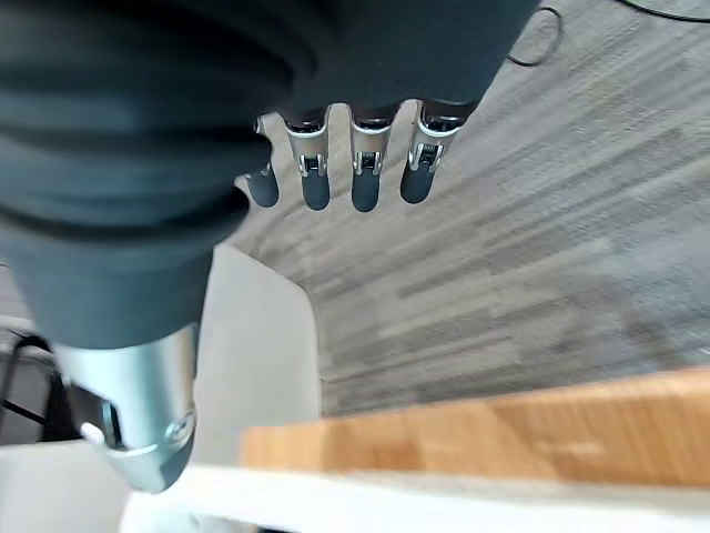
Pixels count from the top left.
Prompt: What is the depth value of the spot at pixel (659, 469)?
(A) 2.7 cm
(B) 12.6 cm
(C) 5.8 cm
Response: B

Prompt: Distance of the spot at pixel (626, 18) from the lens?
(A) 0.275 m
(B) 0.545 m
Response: B

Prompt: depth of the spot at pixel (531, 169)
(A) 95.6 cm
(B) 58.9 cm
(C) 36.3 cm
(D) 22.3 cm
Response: B

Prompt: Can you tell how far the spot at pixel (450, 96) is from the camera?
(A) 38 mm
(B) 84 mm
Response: B

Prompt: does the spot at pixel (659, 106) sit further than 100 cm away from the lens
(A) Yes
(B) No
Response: B

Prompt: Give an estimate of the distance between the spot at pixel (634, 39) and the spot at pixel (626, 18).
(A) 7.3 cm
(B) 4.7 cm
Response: B

